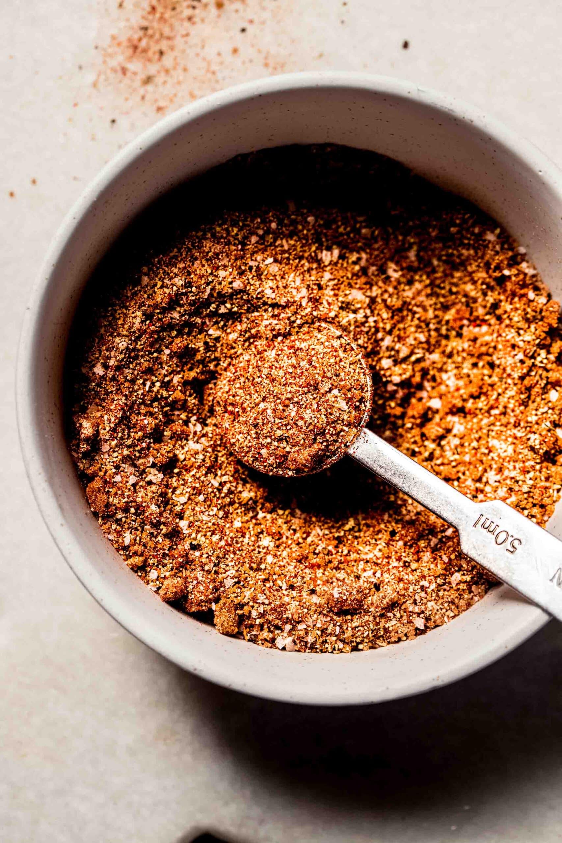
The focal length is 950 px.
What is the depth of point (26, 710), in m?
0.219
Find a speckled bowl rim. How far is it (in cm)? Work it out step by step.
Pixel: (46, 491)
Edge pixels: (254, 82), (258, 694)
Span in pixels = √((258 − 254)² + (694 − 82)²) = 612 px
True span ≈ 11.0 cm
Depth = focal length × true span / span in pixels = 950 × 11.0 / 612 = 17.1 cm
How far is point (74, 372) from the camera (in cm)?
18.4
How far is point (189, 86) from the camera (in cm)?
21.1
